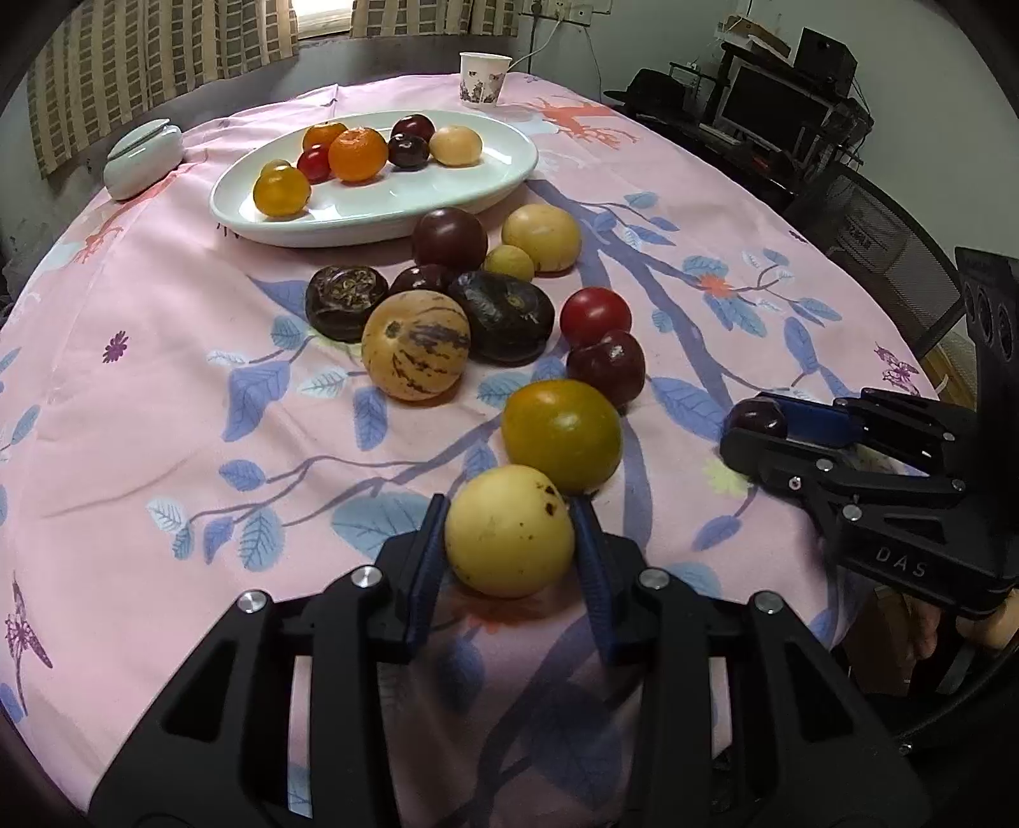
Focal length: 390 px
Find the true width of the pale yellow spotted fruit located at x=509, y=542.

3.4 cm

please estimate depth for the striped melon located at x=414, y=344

12.8 cm

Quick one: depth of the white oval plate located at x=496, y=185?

20.1 cm

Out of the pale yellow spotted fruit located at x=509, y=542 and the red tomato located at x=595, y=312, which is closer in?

the pale yellow spotted fruit

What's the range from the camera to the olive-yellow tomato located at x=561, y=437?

11.9 cm

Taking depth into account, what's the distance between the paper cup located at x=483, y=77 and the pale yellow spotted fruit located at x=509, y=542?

55.4 cm

